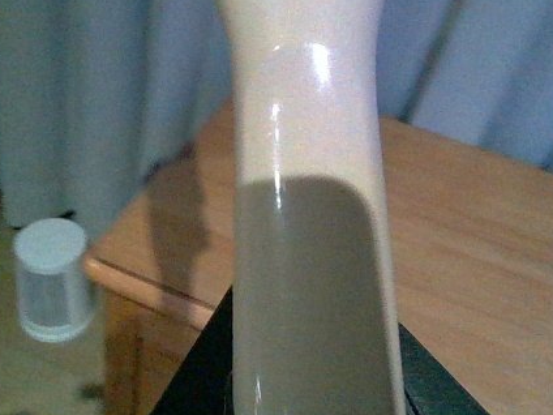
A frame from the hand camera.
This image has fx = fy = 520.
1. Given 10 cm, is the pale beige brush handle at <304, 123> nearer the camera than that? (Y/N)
Y.
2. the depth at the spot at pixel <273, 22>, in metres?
0.082 m.
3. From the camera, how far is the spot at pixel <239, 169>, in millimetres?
80 mm.
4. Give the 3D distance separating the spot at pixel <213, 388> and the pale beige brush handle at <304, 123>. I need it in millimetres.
39 mm.
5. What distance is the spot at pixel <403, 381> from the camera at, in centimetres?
7.3 cm.
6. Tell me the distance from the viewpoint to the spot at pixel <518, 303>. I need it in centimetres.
48.5 cm.
